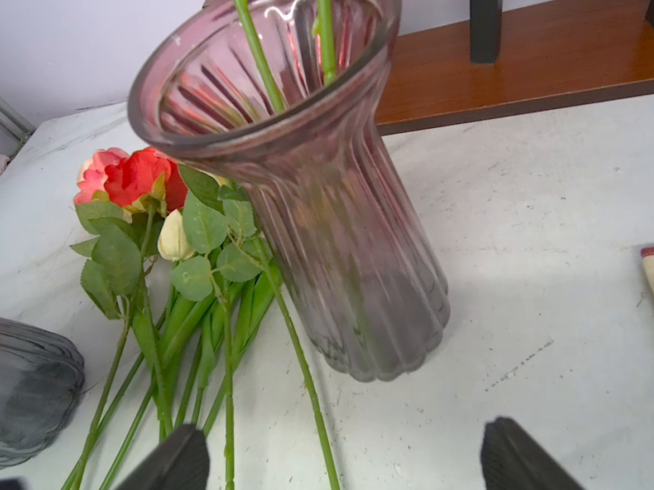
> distance camera the point at (356,383)
10.7 in
> I'd like to know which is nearer the camera: the point at (508,255) or the point at (587,29).
The point at (508,255)
> Distance from camera: which is greater, the point at (56,100) or the point at (223,382)?
The point at (56,100)
> So how far is the point at (223,382) from the point at (129,427)?
3.4 in
> Determine whether the point at (129,427) is located at a distance greater than 30 in from the camera.
No
